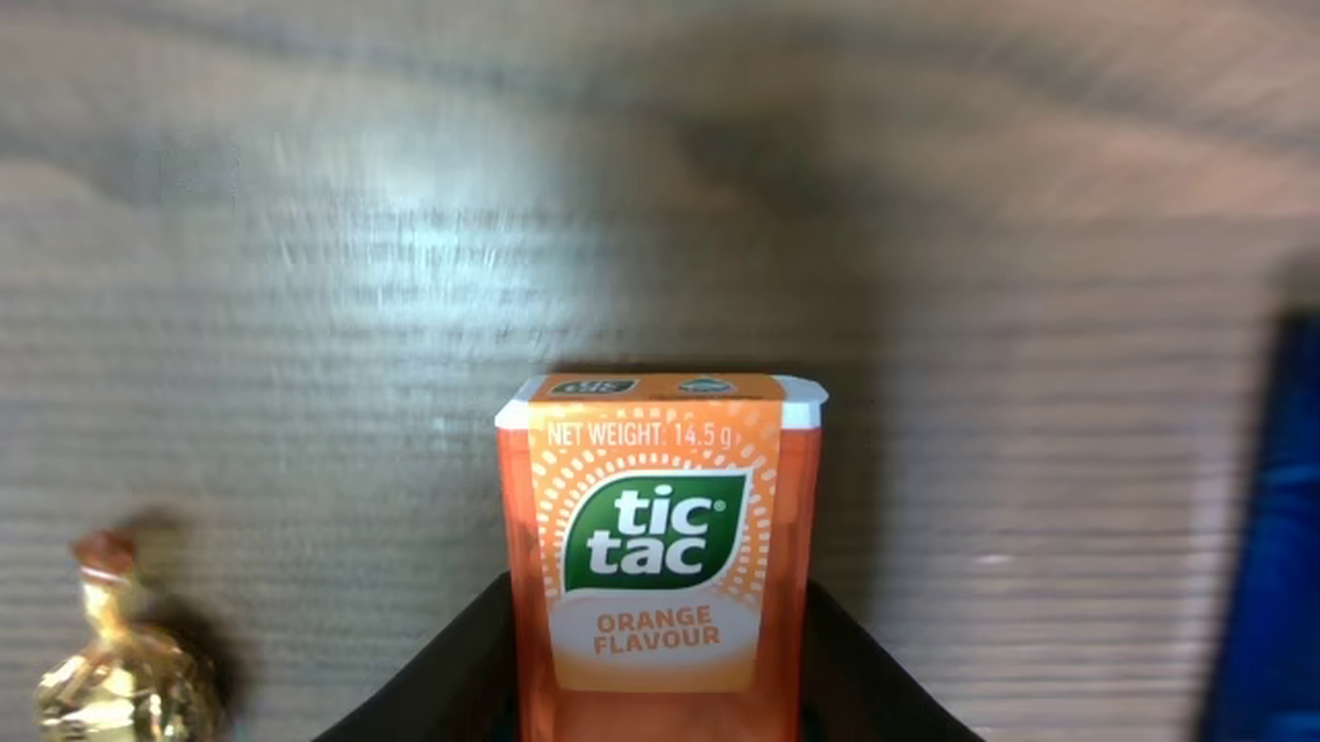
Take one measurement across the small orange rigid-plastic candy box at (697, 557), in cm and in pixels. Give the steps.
Actual size ≈ 3.5 cm
Endpoints: (510, 557), (807, 557)
Size in pixels = 807 - 510 = 297 px
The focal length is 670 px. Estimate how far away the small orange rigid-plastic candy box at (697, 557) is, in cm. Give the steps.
Distance = focal length * actual size / size in pixels = 670 * 3.5 / 297 = 7.9 cm
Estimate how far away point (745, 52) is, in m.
0.092
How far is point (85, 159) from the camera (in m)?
0.091
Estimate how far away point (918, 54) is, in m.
0.093
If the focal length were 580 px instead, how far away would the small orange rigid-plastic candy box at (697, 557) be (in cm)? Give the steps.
Distance = focal length * actual size / size in pixels = 580 * 3.5 / 297 = 6.8 cm
